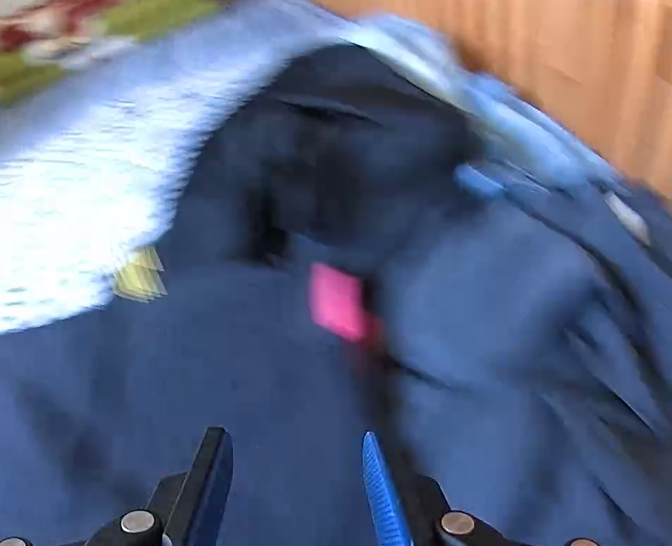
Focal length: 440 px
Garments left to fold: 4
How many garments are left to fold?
4 garments
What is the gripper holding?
Nothing visible between its fingers
Is the point seen at x=125, y=402 set back farther from the camera than the point seen at x=46, y=176? Yes or no?
no
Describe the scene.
A blurry view shows dark navy fabric heaped over a pale, light-blue and white surface, with a small pink patch and a small yellow patch on or near it. A brown, wood-like surface is at the upper right, and a red and green patterned area is at the upper left. Two dark gripper fingers, one with a bright blue face, reach in from the bottom.
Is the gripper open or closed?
Open
